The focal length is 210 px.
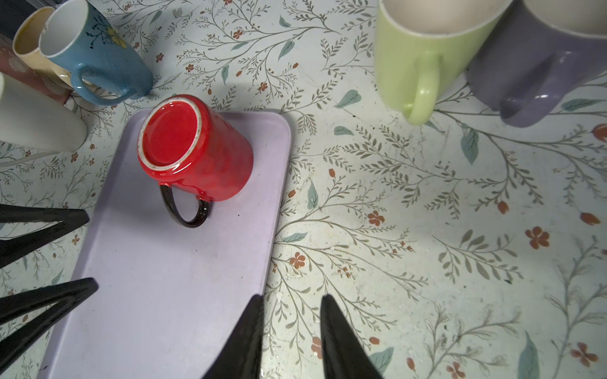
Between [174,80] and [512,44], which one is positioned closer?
[512,44]

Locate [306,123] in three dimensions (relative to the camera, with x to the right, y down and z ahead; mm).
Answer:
(17, -70, 260)

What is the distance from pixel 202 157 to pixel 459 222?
0.24 m

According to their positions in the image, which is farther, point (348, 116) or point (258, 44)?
point (258, 44)

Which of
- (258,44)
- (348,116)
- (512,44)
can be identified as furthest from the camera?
(258,44)

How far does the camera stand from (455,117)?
0.22 metres

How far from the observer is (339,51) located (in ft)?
0.89

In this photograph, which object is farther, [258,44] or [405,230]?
[258,44]

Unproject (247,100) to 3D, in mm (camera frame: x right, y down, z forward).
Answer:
(-62, -108, 292)

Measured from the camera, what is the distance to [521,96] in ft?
0.57

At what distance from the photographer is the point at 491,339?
6.73 inches

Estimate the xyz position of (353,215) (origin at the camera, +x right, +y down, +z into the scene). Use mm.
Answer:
(64, 29, 221)

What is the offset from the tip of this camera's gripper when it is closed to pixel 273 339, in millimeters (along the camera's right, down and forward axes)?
(-18, 94, 118)

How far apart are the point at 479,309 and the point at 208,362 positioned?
0.848ft

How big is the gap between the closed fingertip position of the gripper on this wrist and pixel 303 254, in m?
0.13

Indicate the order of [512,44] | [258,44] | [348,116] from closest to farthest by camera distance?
[512,44] → [348,116] → [258,44]

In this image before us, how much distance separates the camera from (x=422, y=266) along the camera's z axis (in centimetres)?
19.5

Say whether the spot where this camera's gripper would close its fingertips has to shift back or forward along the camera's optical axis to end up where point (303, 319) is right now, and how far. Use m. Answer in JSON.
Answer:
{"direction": "forward", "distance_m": 0.115}

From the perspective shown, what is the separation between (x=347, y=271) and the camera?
0.21 meters

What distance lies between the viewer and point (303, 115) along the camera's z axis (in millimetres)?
263

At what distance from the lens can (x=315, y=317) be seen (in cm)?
20.7

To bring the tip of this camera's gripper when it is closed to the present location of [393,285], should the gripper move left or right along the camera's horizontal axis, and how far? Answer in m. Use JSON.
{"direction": "right", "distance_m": 0.095}

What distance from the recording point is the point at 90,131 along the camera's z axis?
1.191 ft

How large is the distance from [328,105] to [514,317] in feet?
0.82

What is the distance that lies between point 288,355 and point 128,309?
0.20 metres

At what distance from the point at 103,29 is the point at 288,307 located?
38.2 centimetres

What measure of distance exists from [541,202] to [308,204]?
204mm
